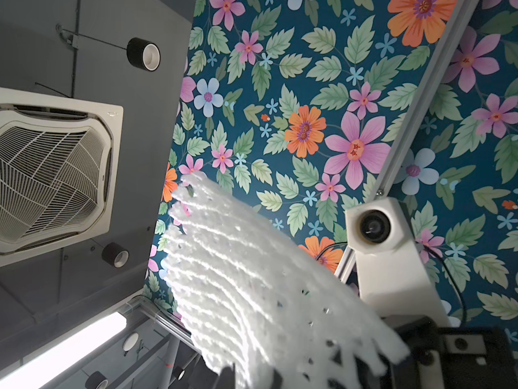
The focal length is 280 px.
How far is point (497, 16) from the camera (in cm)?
45.5
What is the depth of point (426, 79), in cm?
47.9
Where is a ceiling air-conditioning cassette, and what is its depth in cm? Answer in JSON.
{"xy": [28, 148], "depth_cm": 135.1}
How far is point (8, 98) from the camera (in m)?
1.257
